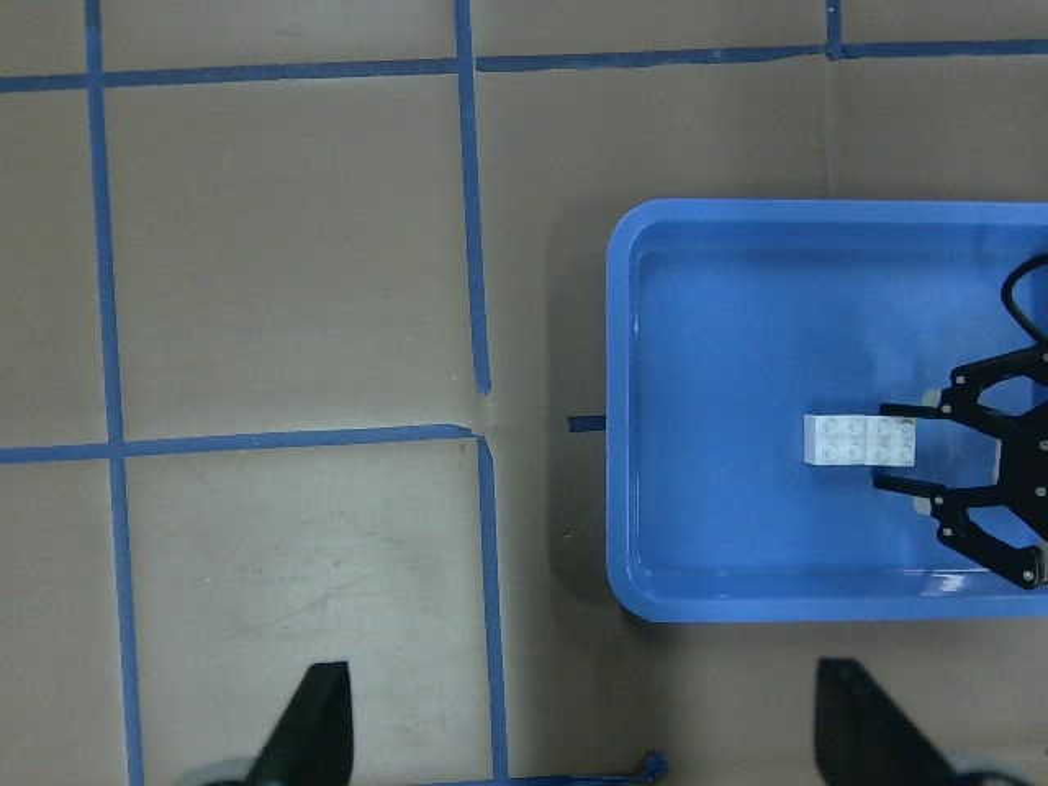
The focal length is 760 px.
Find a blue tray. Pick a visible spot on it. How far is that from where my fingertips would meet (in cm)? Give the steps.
Where the fingertips would meet: pixel (587, 668), depth ≈ 16.0 cm
Blue tray: pixel (758, 315), depth ≈ 50.7 cm
Forward = object depth - fingertip depth = 50.7 - 16.0 = 34.7 cm
Right of the fingertips ≈ 14.1 cm
Down from the fingertips ≈ -11.2 cm
Total distance = sqrt(forward^2 + right^2 + down^2) = sqrt(34.7^2 + 14.1^2 + (-11.2)^2) = 39.1 cm
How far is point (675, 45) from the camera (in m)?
0.503
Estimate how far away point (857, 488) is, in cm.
51.1
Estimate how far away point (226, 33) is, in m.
0.493
